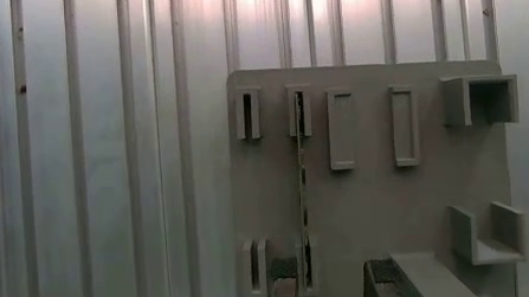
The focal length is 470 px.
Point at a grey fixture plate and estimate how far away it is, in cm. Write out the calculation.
Location: (405, 166)
Opposite edges: (234, 218), (490, 207)
Size in the image = √((490 - 234)² + (218 - 207)²) = 256 px
Physical size ≈ 19.0 cm
Depth = focal length × physical size / size in the image = 470 × 19.0 / 256 = 34.9 cm
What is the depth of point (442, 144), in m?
0.349
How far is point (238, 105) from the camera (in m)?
0.325
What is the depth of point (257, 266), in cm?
33.2
